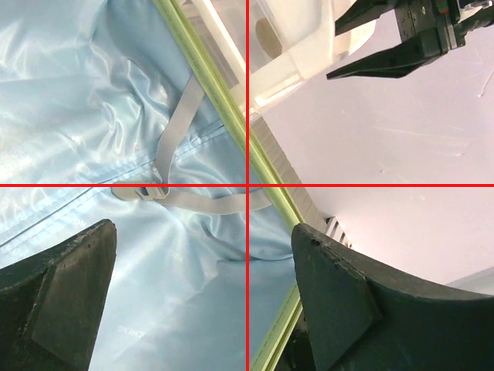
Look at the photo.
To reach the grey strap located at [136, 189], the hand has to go left.
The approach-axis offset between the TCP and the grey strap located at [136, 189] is 159 mm.
